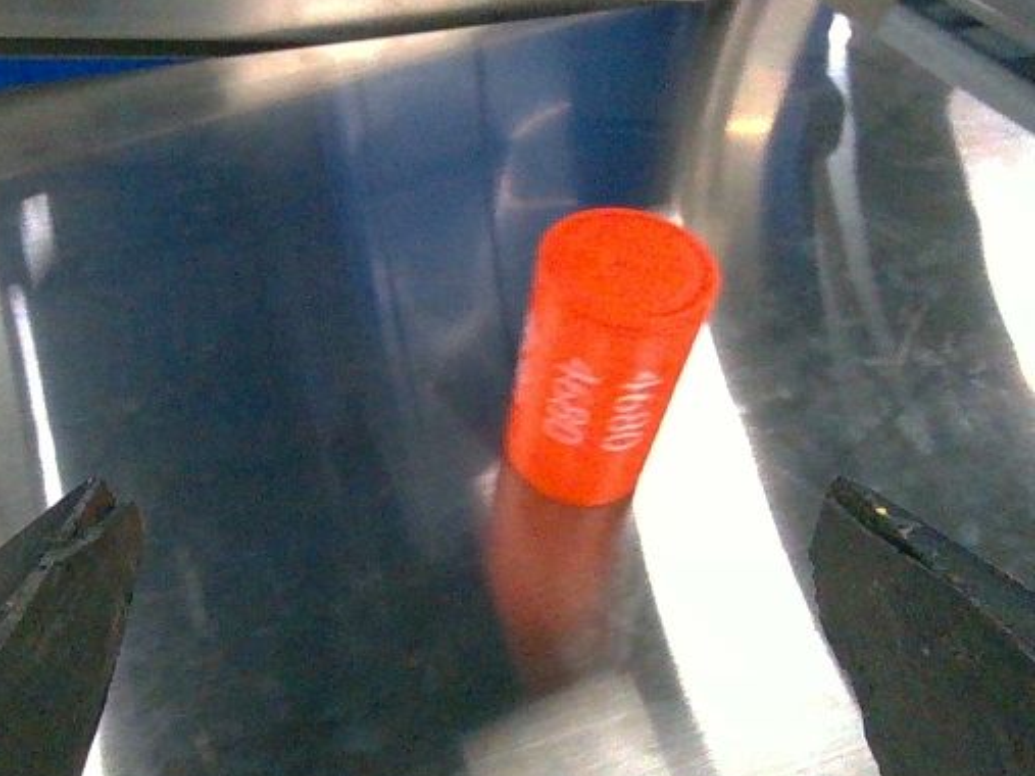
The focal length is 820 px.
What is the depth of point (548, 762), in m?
0.20
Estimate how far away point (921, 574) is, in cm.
8.1
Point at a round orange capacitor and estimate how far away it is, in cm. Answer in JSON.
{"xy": [623, 288], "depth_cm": 21.3}
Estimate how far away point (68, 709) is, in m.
0.08
